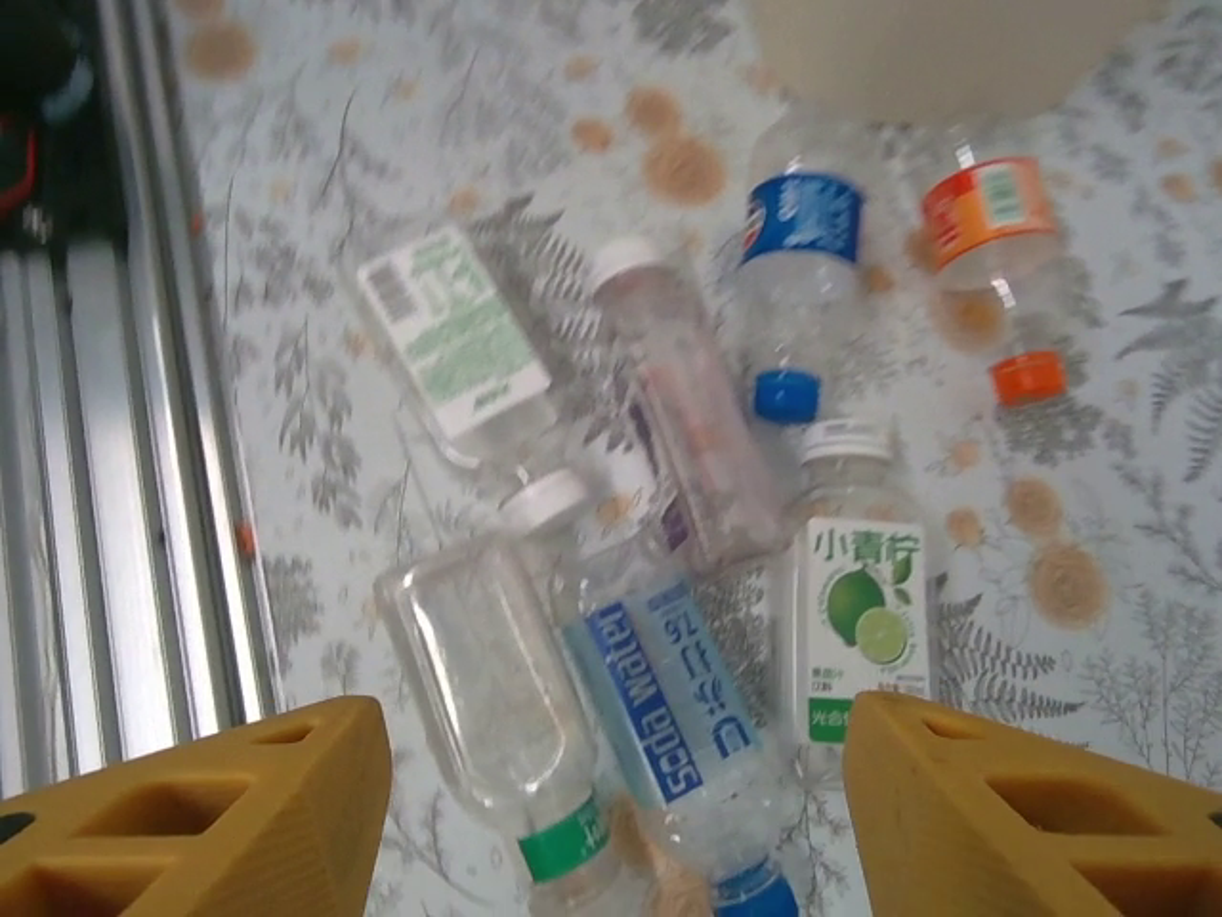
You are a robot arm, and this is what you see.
### camera to the lime-labelled bottle near (863, 619) distance pls
Give it in m. Digits only.
0.316

### camera to the blue-lettered bottle near (671, 707) distance pls
Give it in m. Digits only.
0.285

### camera to the orange-labelled bottle near (986, 222) distance pls
Give it in m. Digits only.
0.355

### camera to the blue-capped bottle near (799, 249) distance pls
Give it in m. Digits only.
0.344

### camera to the purple-labelled bottle near (688, 411) distance pls
Give it in m. Digits only.
0.309

### camera to the green-labelled bottle near (459, 356) distance pls
Give it in m. Digits only.
0.334

